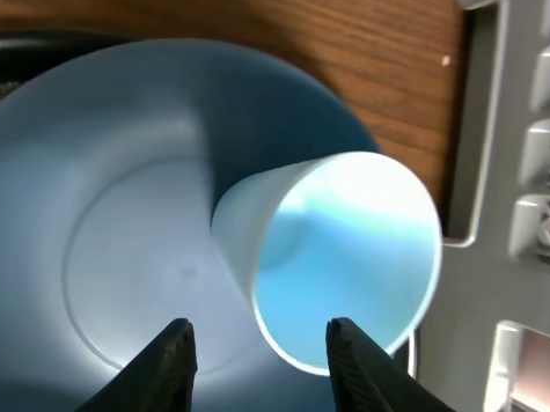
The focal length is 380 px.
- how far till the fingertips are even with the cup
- About 8.3 cm
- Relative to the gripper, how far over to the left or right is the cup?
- Right 3.1 cm
